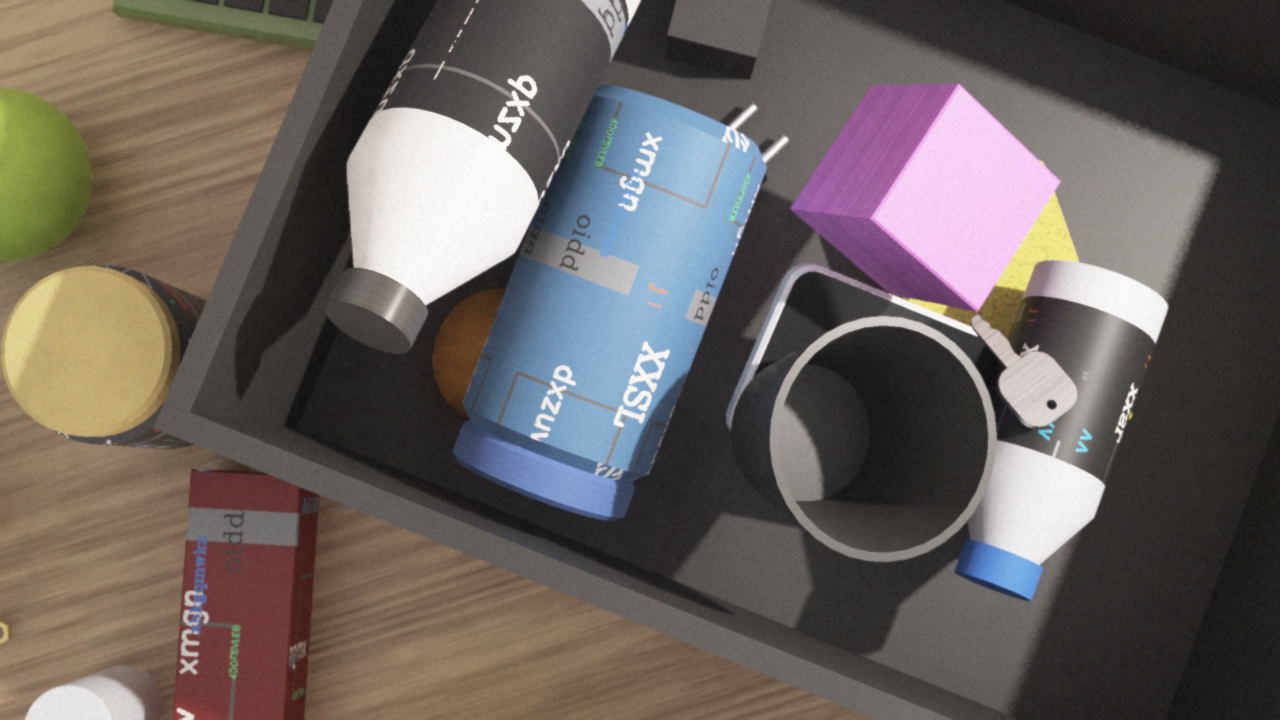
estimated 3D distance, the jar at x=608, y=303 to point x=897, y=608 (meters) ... 0.210
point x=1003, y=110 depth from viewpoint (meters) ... 0.700
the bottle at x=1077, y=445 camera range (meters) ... 0.596
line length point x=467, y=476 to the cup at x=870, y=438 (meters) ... 0.175
